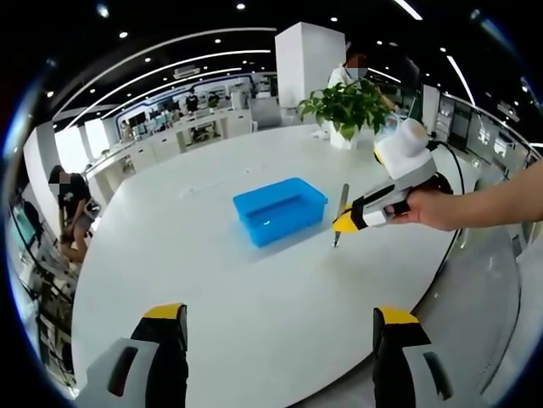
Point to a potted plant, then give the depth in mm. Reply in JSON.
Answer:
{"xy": [348, 107], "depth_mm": 526}

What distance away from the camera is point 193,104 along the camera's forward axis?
359.0cm

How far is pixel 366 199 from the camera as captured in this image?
0.26 meters

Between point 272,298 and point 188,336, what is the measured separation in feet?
0.49

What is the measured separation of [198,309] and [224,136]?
2.81m

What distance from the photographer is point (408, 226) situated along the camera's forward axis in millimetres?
349

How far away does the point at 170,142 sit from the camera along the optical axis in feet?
6.04

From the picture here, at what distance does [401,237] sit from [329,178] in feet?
0.92

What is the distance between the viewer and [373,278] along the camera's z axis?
0.27 meters

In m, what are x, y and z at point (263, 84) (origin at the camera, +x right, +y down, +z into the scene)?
(-0.555, -4.189, 4.405)

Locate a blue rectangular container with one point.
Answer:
(280, 210)

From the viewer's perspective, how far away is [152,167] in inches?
31.56

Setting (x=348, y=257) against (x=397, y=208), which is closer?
(x=397, y=208)

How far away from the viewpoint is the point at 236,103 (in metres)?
2.50

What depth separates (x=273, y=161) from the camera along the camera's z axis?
2.139ft

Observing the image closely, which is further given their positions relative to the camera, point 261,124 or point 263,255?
point 261,124

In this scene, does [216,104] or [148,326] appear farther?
[216,104]

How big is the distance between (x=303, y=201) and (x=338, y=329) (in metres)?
0.30

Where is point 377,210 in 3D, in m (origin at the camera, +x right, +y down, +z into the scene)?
(0.127, -0.012, 0.213)
